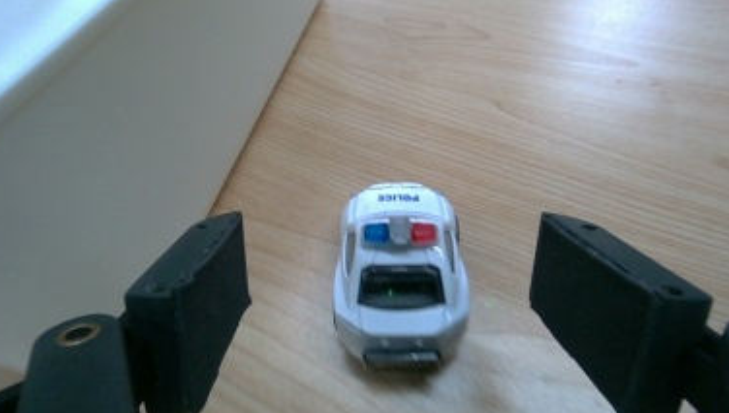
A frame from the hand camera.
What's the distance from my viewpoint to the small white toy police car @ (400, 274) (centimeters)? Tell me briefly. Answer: 11.9 centimeters or so.
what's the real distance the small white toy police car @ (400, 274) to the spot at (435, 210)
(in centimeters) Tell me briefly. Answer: Approximately 2.8 centimeters.
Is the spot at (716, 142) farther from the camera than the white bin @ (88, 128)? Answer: yes
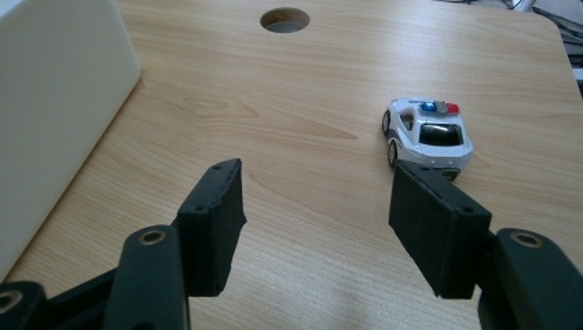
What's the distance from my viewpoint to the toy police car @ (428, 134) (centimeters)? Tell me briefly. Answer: 16.3 centimeters or so.
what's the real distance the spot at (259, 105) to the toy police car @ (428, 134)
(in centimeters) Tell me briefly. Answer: Approximately 11.9 centimeters.
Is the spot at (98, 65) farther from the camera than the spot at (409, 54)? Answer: no
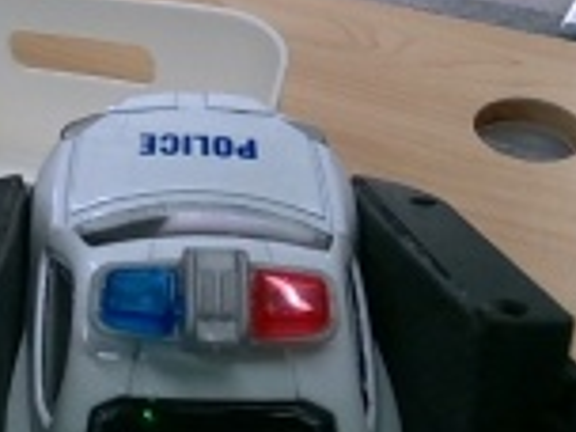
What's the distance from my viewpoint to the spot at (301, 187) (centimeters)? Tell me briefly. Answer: 9.5 centimeters or so.
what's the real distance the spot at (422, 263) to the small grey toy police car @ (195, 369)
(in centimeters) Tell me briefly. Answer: Approximately 2.5 centimeters.
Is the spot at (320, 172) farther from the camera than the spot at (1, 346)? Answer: yes
